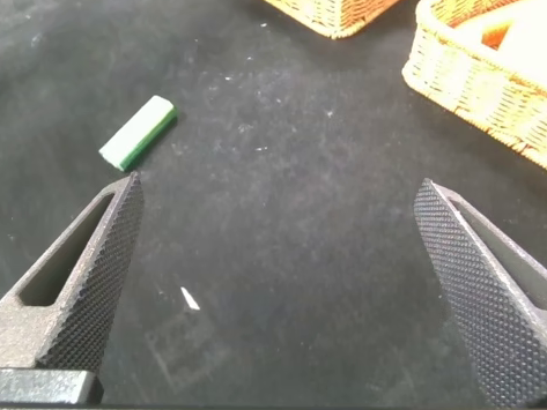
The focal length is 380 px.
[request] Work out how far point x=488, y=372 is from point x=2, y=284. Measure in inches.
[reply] 14.2 inches
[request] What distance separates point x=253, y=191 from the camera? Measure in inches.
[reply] 12.8 inches
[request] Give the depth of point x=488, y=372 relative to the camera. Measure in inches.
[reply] 3.8 inches
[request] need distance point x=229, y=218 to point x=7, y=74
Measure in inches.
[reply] 14.5 inches
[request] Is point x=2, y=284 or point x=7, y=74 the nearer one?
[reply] point x=2, y=284
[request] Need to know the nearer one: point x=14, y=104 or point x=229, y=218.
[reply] point x=229, y=218
